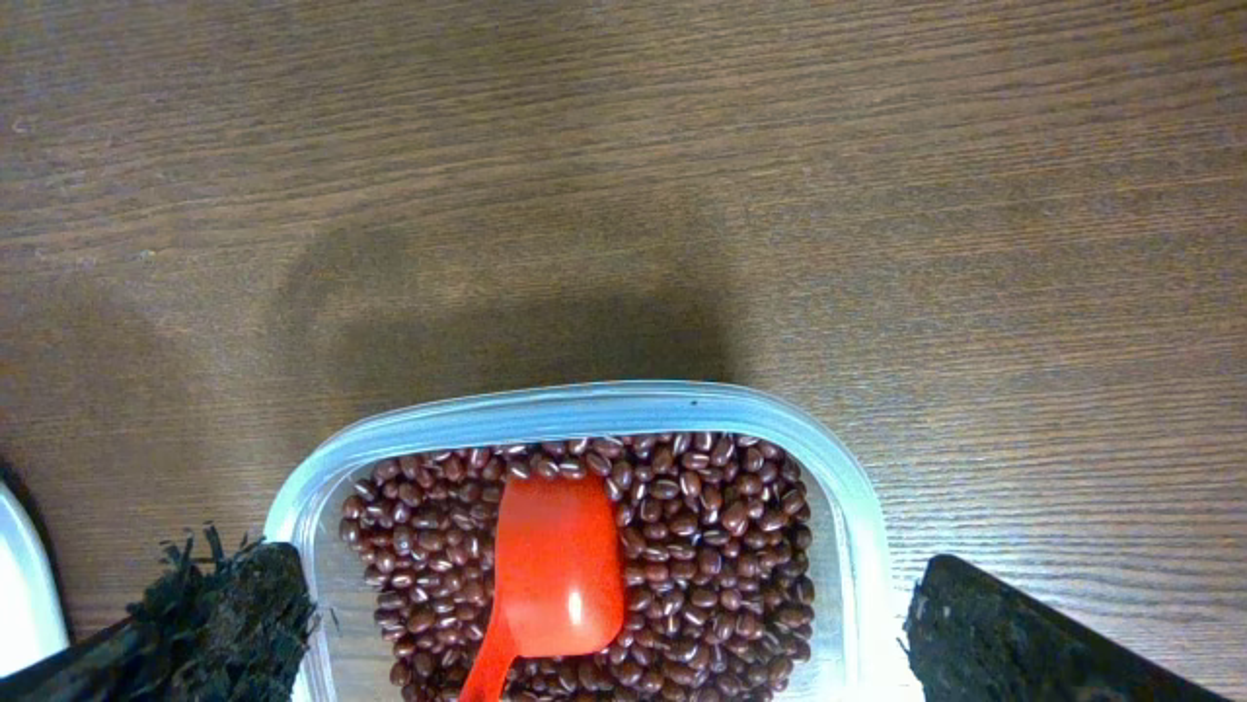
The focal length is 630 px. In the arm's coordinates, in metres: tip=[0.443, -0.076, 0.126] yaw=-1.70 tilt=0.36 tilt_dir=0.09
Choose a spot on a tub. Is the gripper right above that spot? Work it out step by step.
Tub: at (852, 568)
Spot straight below the gripper: (643, 456)
Gap right in the image ≈ 0.051 m
Gap up in the image ≈ -0.022 m
Image right, in the arm's axes = (cos(yaw), sin(yaw)) = (cos(-1.70), sin(-1.70)) = (-0.129, -0.992)
Image up, in the arm's axes = (-sin(yaw), cos(yaw)) = (0.992, -0.129)
Move = gap right × image right + gap up × image up = 0.051 × (-0.129, -0.992) + (-0.022) × (0.992, -0.129) = (-0.028, -0.048) m
Goal = tip + move = (0.443, -0.076) + (-0.028, -0.048) = (0.415, -0.124) m
Length of the move = √((-0.028)² + (-0.048)²) = 0.056 m
Lined up (within 0.02 m)? 0.056 ≥ 0.02, so no
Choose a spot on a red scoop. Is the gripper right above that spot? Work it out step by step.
Red scoop: at (560, 562)
Spot straight below the gripper: (643, 456)
Gap right in the image ≈ -0.022 m
Gap up in the image ≈ -0.027 m
Image right, in the arm's axes = (cos(yaw), sin(yaw)) = (cos(-1.70), sin(-1.70)) = (-0.129, -0.992)
Image up, in the arm's axes = (-sin(yaw), cos(yaw)) = (0.992, -0.129)
Move = gap right × image right + gap up × image up = -0.022 × (-0.129, -0.992) + (-0.027) × (0.992, -0.129) = (-0.024, 0.025) m
Goal = tip + move = (0.443, -0.076) + (-0.024, 0.025) = (0.419, -0.051) m
Length of the move = √((-0.024)² + 0.025²) = 0.035 m
Lined up (within 0.02 m)? 0.035 ≥ 0.02, so no
